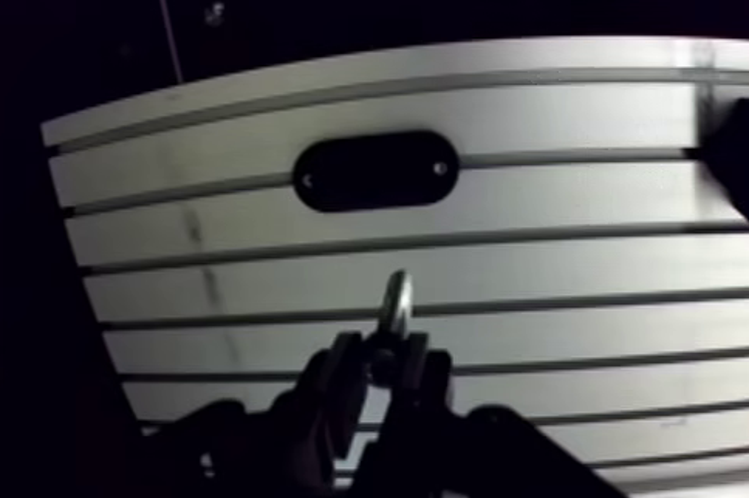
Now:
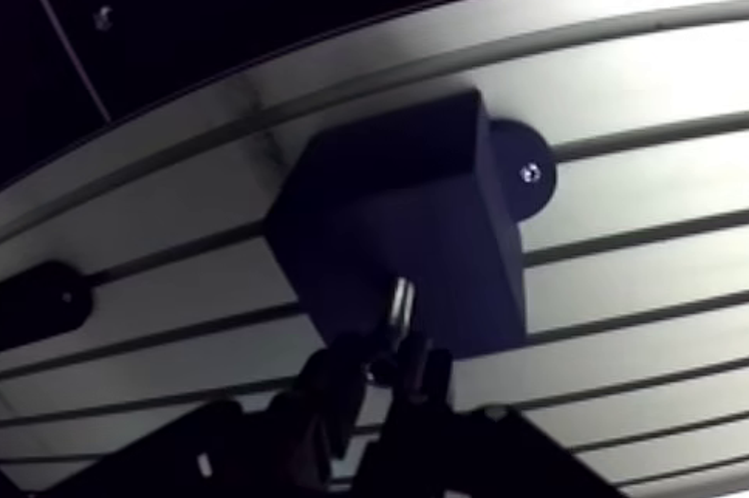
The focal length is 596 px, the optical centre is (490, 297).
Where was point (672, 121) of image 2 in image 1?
out of view
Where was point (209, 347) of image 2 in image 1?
[559, 253]
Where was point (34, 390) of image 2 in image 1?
[278, 280]
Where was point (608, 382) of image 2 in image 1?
out of view
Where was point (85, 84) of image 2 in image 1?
[176, 73]
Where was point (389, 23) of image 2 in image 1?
out of view
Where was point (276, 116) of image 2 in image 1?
[710, 78]
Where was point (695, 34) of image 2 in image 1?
out of view
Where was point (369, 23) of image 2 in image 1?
out of view
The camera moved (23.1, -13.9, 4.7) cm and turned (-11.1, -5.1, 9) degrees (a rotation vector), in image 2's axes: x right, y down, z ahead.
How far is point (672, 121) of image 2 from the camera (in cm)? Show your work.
Same point in image 1: out of view, so can't triangulate
Depth ≈ 23.5 cm
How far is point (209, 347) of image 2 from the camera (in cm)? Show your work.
Same point in image 1: (559, 253)
Lens distortion: too large to triangulate
Depth ≈ 31.9 cm
